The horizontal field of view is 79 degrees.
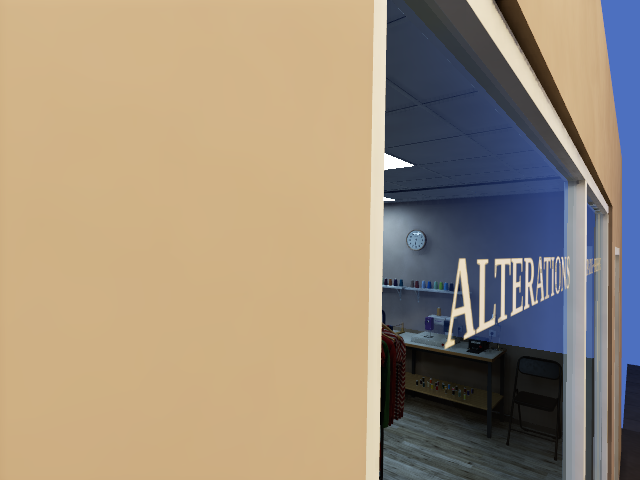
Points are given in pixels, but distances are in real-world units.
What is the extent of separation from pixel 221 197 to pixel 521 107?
2.220 feet

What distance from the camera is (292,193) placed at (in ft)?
0.514

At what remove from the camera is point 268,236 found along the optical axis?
14.6cm

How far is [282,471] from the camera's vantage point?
0.153m

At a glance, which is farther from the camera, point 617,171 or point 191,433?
point 617,171

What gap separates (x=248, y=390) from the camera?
13.9cm

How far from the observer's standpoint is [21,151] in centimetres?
8.7

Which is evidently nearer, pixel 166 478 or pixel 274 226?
pixel 166 478

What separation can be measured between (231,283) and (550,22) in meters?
0.742

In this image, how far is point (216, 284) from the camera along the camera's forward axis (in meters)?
0.128

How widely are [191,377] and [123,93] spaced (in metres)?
0.085

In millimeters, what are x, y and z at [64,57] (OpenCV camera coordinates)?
(-62, -44, 94)

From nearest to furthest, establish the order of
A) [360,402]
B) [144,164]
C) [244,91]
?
[144,164] < [244,91] < [360,402]

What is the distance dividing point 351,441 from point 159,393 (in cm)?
11.3

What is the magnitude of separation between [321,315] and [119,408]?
3.44 inches

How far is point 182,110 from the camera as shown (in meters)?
0.119

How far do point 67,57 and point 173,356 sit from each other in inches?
3.32

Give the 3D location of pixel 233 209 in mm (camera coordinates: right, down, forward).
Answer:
(-30, -11, 134)

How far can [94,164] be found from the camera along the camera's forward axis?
0.099 meters

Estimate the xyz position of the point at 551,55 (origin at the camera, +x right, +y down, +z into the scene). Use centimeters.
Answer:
(38.2, -30.5, 64.0)

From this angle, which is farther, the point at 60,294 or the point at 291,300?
the point at 291,300

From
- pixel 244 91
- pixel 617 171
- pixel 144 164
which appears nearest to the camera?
pixel 144 164

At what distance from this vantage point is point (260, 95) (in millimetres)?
143
